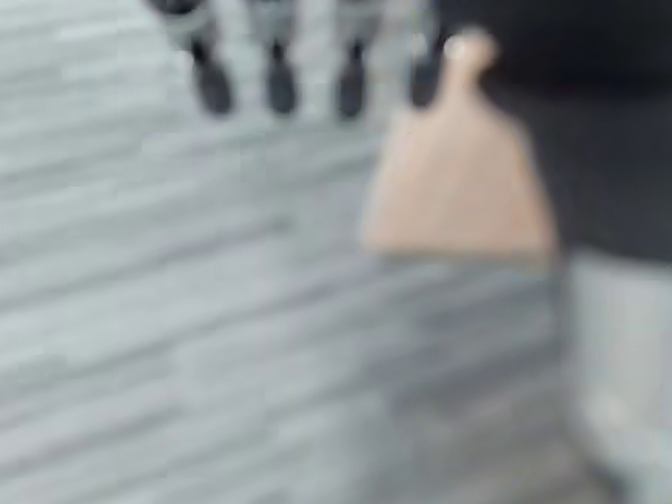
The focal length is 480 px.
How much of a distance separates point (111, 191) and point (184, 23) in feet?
1.88

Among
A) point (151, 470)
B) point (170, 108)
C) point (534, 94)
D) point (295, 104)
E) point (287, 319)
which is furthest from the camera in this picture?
point (170, 108)

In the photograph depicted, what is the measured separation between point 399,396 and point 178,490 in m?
0.26

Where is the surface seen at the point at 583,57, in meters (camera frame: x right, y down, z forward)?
(0.035, -0.028, 0.072)

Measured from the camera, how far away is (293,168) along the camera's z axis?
672 mm

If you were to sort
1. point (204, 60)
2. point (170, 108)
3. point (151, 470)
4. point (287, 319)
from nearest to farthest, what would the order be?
1. point (204, 60)
2. point (151, 470)
3. point (287, 319)
4. point (170, 108)

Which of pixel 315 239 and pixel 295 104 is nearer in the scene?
pixel 295 104

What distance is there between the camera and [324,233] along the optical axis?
2.060 ft

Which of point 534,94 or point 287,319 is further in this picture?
point 287,319

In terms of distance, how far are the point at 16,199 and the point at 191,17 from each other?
2.048ft

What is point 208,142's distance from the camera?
2.233ft

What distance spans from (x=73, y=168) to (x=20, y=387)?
29.2cm

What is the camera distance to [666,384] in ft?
0.36

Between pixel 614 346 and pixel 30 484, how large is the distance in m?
0.56

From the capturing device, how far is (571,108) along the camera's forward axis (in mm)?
78

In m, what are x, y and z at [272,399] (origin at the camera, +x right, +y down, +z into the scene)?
(-0.071, 0.164, 0.522)

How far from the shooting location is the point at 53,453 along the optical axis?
18.98 inches

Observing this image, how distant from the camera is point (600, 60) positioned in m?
0.07

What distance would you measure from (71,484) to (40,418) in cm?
8.0

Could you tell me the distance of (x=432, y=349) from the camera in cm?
56.8

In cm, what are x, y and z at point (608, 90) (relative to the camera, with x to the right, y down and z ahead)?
(3.9, -2.3, 7.3)

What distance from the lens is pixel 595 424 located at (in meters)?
0.17

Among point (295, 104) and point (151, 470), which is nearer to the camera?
point (295, 104)
